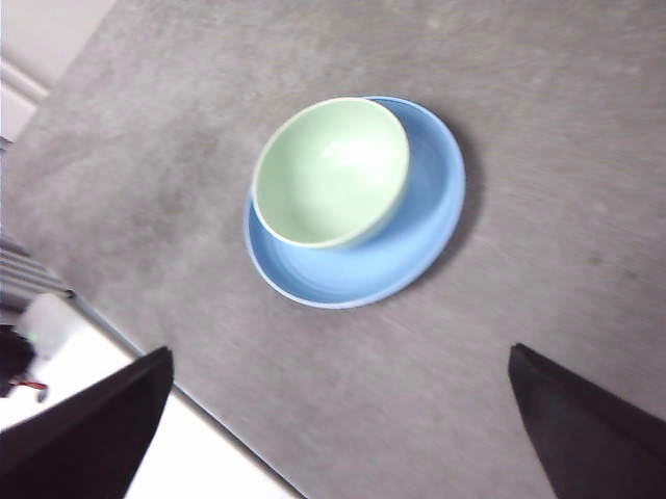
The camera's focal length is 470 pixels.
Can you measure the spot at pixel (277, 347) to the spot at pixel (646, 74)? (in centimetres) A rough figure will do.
Approx. 37 cm.
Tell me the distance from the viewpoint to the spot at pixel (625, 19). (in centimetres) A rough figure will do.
Approx. 38 cm.
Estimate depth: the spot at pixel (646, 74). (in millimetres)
Approx. 362 mm.
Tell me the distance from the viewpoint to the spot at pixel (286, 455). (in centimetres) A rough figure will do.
Approx. 37 cm.
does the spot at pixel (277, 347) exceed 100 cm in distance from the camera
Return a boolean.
False
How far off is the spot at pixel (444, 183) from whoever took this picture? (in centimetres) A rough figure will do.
Approx. 38 cm.
